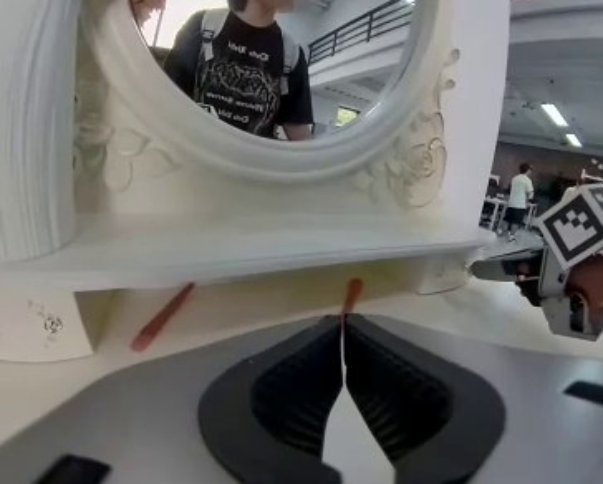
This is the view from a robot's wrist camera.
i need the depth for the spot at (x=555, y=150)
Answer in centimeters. 301.8 centimeters
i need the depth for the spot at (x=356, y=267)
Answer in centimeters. 39.8 centimeters
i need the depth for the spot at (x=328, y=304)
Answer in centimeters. 31.1 centimeters
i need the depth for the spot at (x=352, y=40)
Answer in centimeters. 311.4 centimeters
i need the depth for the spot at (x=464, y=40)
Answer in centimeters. 32.4 centimeters
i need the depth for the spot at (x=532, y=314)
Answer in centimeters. 28.8 centimeters
